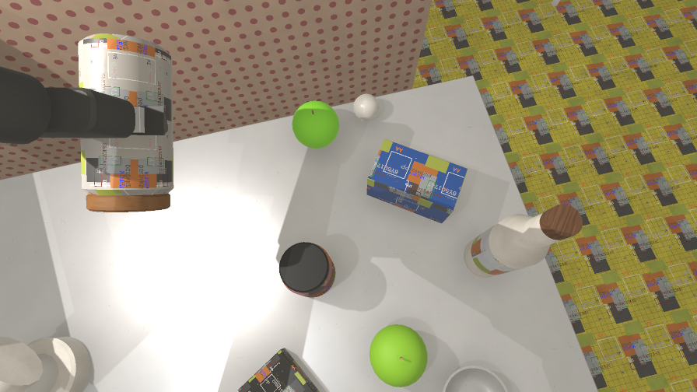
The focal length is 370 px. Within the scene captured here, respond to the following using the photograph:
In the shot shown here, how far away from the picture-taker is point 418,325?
0.523 meters

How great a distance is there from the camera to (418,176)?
0.512 metres

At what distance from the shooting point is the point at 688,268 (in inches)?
51.48

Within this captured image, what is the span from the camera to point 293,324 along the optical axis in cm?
52.9

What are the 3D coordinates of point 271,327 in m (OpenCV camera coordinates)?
(-0.112, 0.190, 0.529)

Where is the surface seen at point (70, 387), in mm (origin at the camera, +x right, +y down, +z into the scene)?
(-368, 254, 485)

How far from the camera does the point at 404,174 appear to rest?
51.3 centimetres

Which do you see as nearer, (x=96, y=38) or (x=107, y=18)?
(x=96, y=38)

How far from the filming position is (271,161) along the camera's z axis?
0.609 m

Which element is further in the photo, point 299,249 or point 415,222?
point 415,222

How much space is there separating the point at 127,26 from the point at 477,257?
72.2cm

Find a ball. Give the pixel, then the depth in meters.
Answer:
(366, 106), 0.588 meters

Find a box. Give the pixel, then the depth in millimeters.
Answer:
[415,181], 510 millimeters

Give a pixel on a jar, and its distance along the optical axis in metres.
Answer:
[306, 270], 0.459 metres

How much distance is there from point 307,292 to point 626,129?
159.8cm

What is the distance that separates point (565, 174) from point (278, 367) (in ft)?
4.487

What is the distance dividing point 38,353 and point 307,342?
0.363m

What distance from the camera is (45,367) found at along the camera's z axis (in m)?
0.472

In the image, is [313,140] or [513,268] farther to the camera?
[313,140]

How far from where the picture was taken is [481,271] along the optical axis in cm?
51.0
